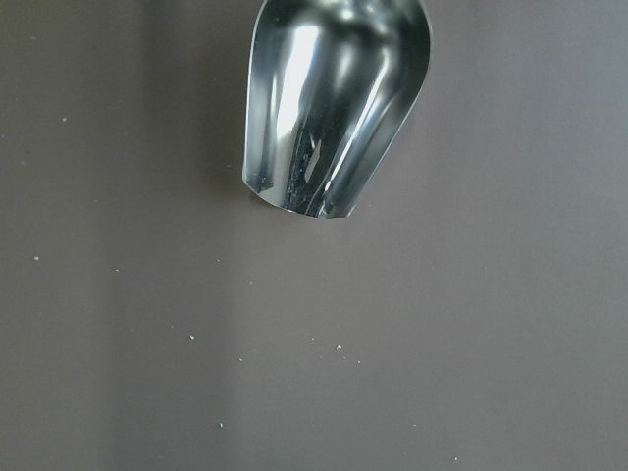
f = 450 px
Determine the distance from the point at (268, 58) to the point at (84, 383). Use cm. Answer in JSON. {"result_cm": 25.8}
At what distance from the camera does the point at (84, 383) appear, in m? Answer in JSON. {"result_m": 0.325}
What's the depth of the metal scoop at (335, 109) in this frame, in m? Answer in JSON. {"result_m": 0.269}
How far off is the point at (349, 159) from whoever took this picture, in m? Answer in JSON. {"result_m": 0.276}
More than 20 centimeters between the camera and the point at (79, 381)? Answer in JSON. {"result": true}
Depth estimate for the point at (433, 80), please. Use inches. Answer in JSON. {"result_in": 11.2}
